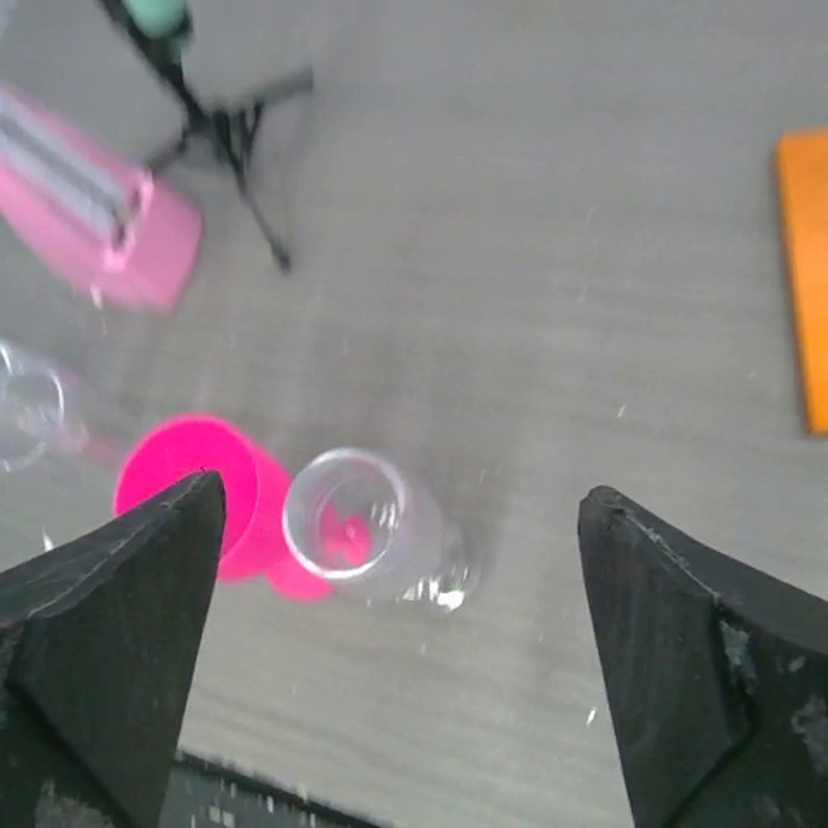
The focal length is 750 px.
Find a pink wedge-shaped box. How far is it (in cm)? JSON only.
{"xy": [104, 223], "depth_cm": 55.5}
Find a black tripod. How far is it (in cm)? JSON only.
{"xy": [226, 125], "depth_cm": 58.1}
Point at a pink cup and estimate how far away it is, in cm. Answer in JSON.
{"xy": [195, 444], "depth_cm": 40.5}
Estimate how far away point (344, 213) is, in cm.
60.7
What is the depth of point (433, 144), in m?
0.606
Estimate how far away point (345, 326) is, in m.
0.574
